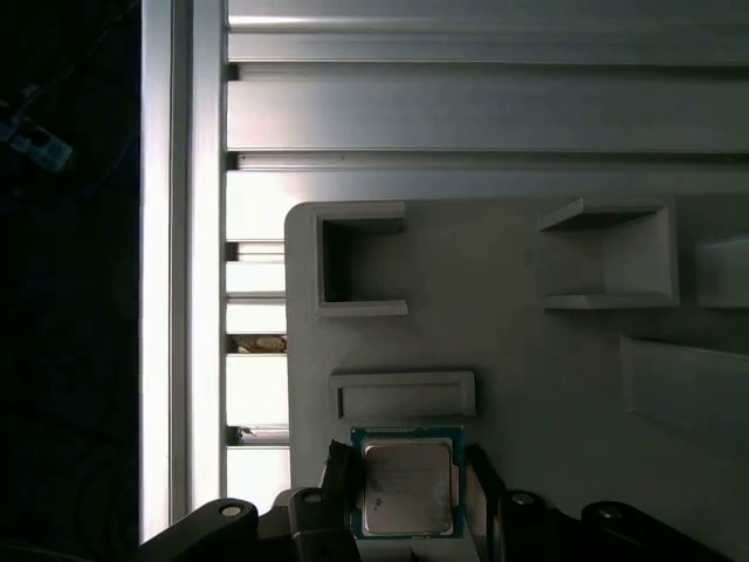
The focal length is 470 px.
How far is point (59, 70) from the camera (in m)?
1.024
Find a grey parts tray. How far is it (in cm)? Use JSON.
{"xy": [528, 362], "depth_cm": 19.3}
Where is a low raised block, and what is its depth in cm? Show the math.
Pixel: (404, 397)
Endpoints: (332, 398), (474, 395)
Apparent size = √((474 − 332)² + (398 − 395)²) = 142 px
Actual size ≈ 5.6 cm
Distance = focal length × actual size / apparent size = 470 × 5.6 / 142 = 18.5 cm
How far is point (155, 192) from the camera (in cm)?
19.9
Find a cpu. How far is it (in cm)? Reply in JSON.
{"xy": [406, 489], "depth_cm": 14.2}
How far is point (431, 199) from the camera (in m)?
0.201
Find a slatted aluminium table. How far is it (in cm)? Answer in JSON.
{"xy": [469, 105], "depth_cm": 20.2}
